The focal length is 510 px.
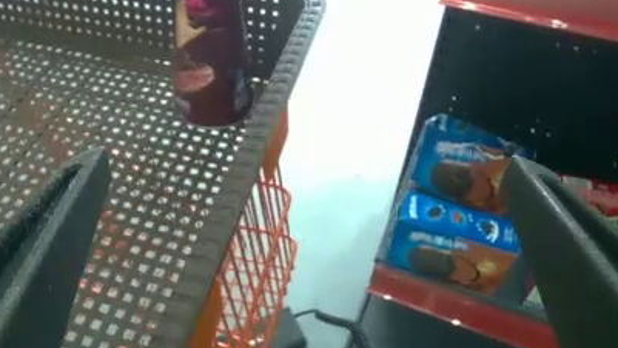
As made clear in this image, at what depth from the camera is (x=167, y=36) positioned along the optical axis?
1.303ft

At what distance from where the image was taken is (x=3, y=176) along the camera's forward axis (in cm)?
33.2

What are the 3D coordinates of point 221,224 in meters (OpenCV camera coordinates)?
(-0.041, 0.024, 0.233)

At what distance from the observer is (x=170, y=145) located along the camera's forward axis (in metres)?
0.352

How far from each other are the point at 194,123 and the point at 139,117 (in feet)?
0.178

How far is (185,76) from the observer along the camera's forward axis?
0.320m

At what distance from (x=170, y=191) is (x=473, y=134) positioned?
43.7 cm

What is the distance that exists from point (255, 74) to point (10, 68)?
0.204m

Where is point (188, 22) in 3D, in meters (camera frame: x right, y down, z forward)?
(-0.070, -0.087, 0.289)

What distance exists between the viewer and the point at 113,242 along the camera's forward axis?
30.6 centimetres

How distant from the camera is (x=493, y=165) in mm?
630

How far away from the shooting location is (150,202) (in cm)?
32.4

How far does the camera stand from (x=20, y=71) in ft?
1.302
